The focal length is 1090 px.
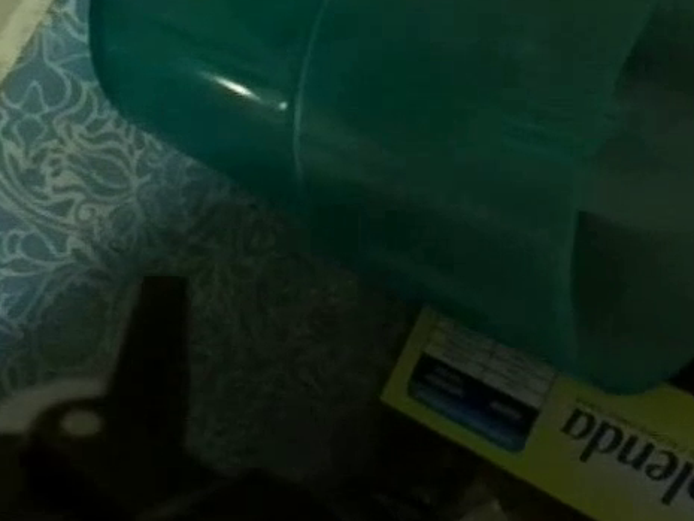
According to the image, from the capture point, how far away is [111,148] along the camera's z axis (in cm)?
27.2

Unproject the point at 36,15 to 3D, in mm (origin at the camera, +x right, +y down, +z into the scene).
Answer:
(-72, -57, 247)

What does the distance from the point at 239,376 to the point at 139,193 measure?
0.077 meters

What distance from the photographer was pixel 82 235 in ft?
0.896

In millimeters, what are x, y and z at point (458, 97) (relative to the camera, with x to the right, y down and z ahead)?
(18, -27, 180)

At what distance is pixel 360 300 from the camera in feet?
1.206

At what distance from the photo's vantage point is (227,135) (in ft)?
0.736

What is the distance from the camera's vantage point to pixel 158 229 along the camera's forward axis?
0.291m

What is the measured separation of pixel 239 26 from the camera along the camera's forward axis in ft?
0.703

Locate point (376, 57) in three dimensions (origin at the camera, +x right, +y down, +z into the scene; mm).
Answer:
(5, -36, 191)

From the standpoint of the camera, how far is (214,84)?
22.1 centimetres

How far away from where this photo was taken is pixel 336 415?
376 millimetres

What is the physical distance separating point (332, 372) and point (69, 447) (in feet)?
0.850

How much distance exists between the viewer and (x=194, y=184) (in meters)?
0.296

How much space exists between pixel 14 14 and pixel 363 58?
3.81 inches
